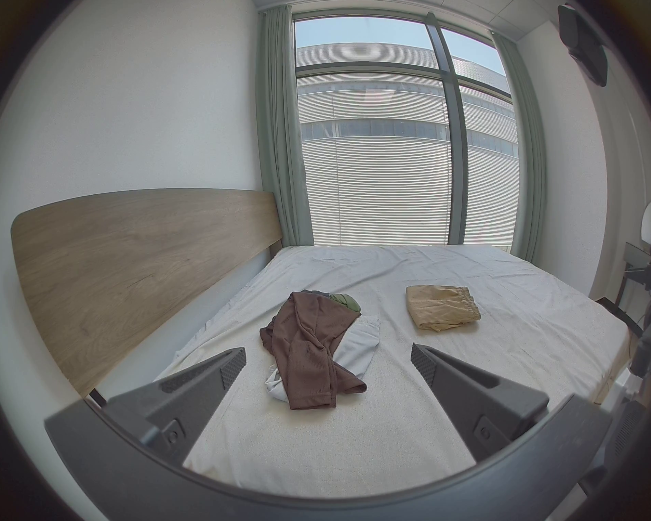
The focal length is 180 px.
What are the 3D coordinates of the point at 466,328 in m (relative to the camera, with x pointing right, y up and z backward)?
(0.460, -0.223, -0.464)

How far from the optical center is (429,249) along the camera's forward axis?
1260mm

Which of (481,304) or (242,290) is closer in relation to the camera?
(481,304)

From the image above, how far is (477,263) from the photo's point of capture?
936 mm

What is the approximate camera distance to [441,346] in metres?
0.42

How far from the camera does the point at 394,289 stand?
0.75 m

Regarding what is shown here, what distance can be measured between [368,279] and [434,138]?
4.806 ft

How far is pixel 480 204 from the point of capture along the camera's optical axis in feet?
4.20

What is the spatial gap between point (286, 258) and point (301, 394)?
37.99 inches

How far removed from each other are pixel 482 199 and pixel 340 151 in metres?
1.39

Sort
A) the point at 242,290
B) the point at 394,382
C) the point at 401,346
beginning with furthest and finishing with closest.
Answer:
the point at 242,290 → the point at 401,346 → the point at 394,382

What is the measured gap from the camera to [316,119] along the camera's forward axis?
1289 mm

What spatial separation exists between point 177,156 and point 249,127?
31.54 inches

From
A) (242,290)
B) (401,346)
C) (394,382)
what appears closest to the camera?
(394,382)

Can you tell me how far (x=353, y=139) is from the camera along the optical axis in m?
1.32

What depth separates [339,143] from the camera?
4.395ft

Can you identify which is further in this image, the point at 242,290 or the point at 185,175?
the point at 242,290

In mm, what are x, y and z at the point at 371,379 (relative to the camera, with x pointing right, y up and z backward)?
(107, -281, -362)

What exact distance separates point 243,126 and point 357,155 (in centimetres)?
91.5

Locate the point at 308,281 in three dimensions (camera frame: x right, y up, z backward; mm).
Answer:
(-82, -103, -860)

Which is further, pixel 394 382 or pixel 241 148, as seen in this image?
pixel 241 148

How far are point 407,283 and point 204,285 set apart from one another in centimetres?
87.4

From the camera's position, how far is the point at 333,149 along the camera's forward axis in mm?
1360
